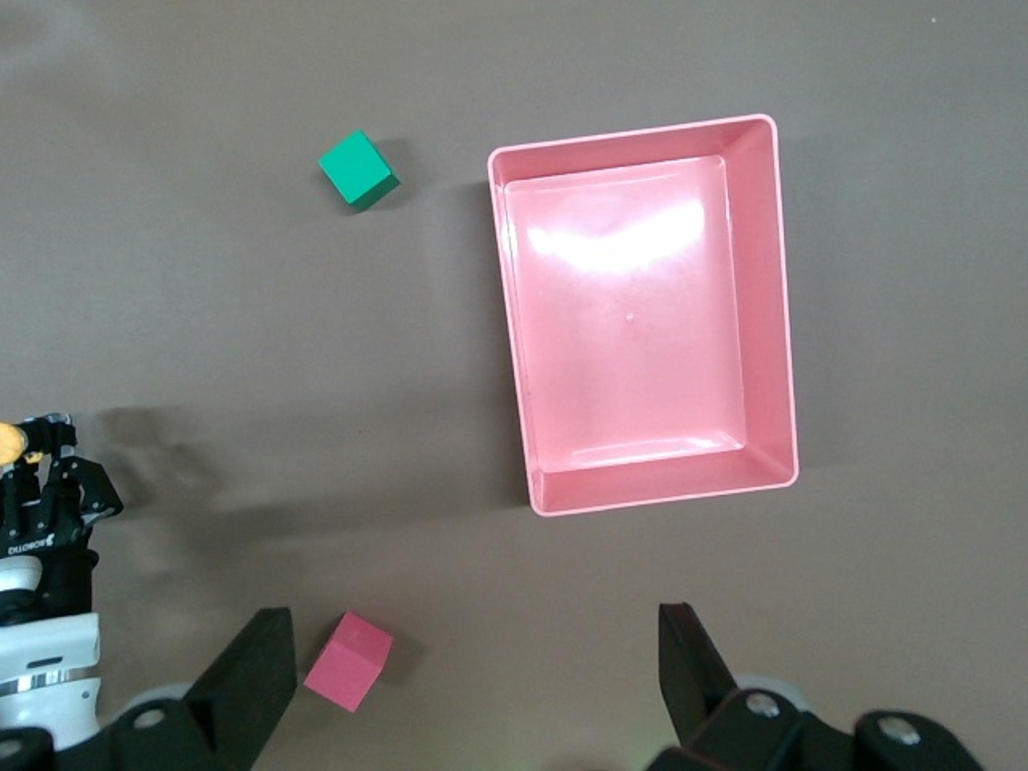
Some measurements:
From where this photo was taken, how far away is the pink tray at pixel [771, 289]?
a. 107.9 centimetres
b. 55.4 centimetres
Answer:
b
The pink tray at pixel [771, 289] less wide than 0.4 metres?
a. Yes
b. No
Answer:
a
